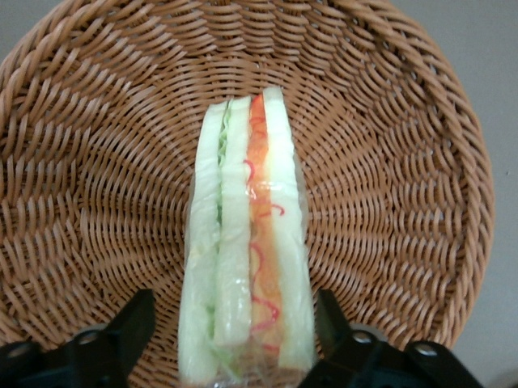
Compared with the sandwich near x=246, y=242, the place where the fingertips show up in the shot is lower.
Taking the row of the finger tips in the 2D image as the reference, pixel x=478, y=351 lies below it.
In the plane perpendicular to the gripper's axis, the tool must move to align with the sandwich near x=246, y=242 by 0.6 cm to the right and 3.9 cm up.
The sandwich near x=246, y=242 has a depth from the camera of 13.1 cm.
